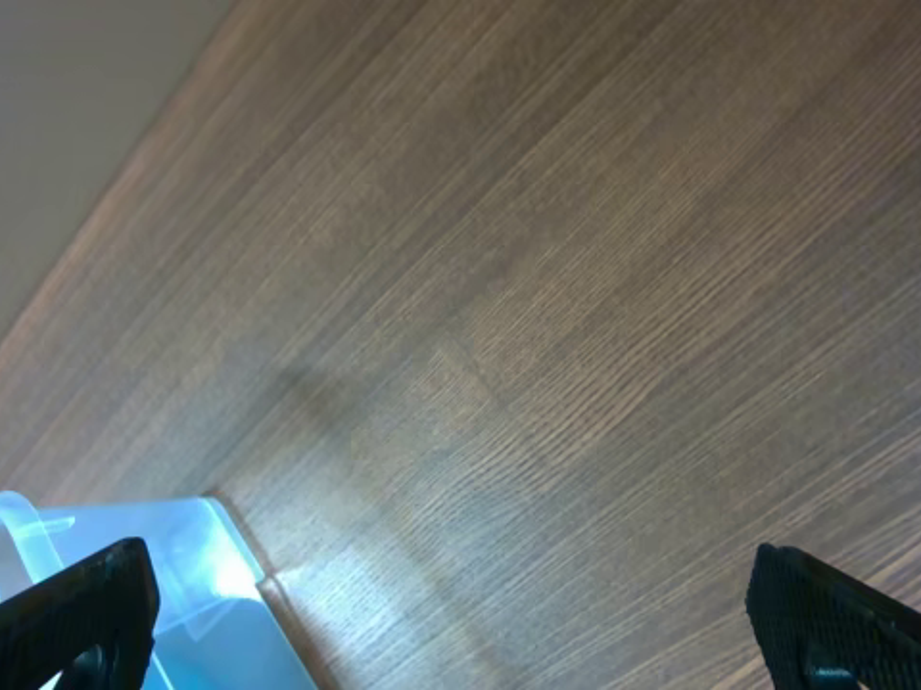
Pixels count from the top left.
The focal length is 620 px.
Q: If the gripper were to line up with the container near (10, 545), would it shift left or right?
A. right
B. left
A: B.
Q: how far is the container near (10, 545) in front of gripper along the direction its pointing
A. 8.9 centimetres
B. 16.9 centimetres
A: B.
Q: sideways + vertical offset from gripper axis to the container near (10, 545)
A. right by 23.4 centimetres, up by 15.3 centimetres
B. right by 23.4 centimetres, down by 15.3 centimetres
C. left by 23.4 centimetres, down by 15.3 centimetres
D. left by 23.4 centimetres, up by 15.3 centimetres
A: C.
